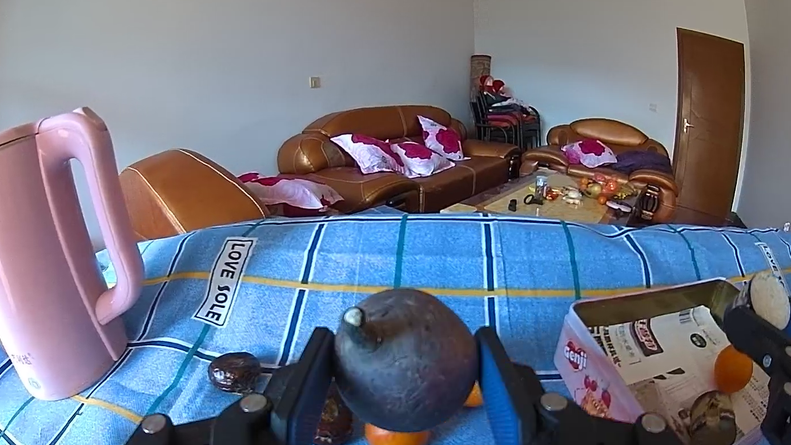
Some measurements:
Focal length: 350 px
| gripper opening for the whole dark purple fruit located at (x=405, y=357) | 4.3 centimeters. |
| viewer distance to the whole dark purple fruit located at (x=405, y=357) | 9.5 centimeters. |
